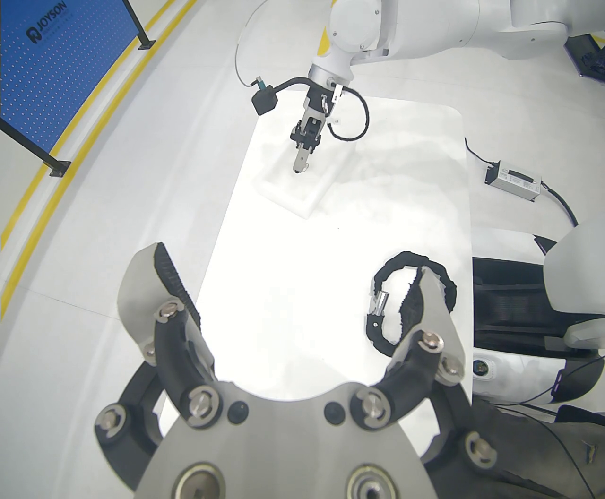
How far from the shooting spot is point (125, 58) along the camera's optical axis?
196.3cm

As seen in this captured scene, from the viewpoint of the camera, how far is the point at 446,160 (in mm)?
585

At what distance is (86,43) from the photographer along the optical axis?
5.034 ft

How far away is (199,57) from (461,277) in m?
2.523

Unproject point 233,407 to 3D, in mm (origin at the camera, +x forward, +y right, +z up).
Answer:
(62, -16, -43)

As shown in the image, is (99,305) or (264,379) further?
(99,305)

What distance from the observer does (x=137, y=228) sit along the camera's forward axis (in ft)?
4.324

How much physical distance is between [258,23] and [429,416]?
9.758 feet

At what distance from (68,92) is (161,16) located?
154.2cm

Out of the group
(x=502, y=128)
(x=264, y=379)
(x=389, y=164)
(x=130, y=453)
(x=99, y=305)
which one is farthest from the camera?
(x=502, y=128)

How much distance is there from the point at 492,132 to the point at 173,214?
2.084 metres

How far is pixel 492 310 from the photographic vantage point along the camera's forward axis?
2.485ft

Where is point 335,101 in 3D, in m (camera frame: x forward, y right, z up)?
(0.391, 0.081, 0.268)

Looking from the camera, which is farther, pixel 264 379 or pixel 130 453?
pixel 264 379

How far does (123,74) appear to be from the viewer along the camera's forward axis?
1.900 meters

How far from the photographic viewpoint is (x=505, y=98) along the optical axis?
1459mm

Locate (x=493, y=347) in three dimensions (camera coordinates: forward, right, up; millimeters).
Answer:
(720, 688, -314)

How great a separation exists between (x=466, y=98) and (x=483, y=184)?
0.744 meters

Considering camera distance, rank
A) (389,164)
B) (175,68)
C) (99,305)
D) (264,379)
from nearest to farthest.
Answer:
(264,379)
(389,164)
(99,305)
(175,68)

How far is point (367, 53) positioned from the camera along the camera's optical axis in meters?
0.355

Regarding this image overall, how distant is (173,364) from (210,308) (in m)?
0.463

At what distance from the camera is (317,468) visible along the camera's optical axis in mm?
50

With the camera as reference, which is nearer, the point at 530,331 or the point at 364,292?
the point at 364,292
